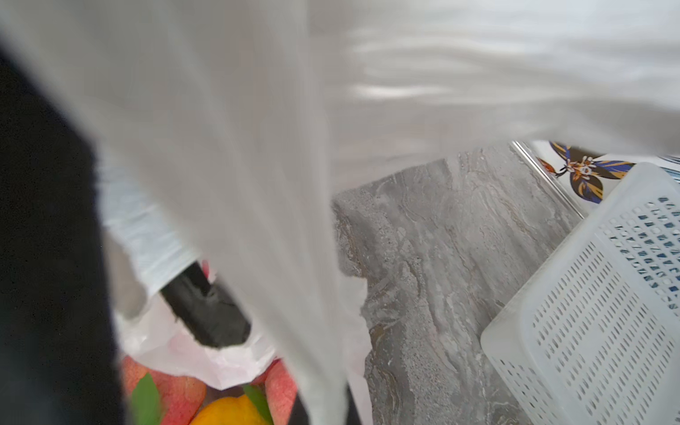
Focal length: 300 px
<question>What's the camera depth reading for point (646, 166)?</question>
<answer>I'd estimate 42.2 centimetres.</answer>
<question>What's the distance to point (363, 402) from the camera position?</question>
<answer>Maybe 27.6 centimetres.</answer>
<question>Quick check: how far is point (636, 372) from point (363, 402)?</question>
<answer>~37.2 centimetres</answer>
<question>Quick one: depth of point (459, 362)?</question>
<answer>That's 34.0 centimetres.</answer>
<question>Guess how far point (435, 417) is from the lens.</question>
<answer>Its depth is about 31.1 centimetres.</answer>
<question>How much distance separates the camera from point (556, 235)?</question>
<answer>The depth is 46.1 centimetres.</answer>
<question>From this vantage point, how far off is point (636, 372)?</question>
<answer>About 40.1 centimetres from the camera.</answer>
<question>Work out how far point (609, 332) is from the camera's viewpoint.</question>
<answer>It's about 41.7 centimetres away.</answer>
